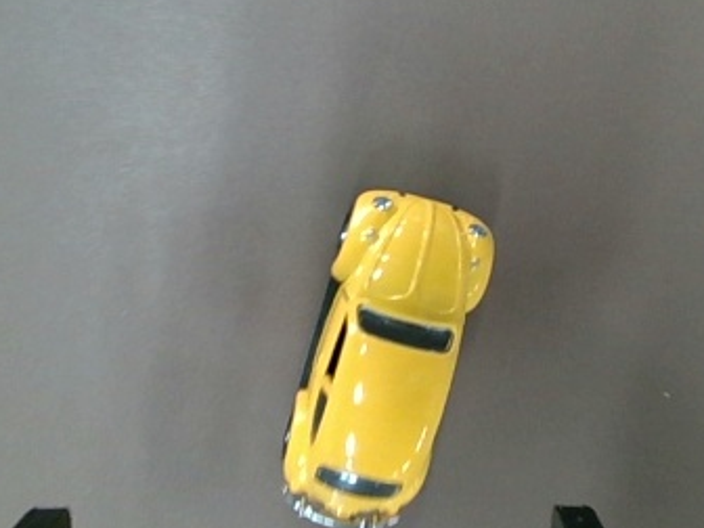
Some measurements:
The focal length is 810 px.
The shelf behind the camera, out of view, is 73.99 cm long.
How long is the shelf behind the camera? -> The shelf behind the camera is 73.99 cm long.
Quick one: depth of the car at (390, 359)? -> 8.8 inches.
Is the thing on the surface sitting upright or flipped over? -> Sitting upright
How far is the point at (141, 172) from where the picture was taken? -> 10.0 inches.
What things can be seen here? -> A yellow toy car, a grey surface and two dark gripper tips
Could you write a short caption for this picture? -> A shiny yellow toy car sits on a plain grey surface.
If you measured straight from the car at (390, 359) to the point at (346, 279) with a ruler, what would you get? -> 1.0 inches.
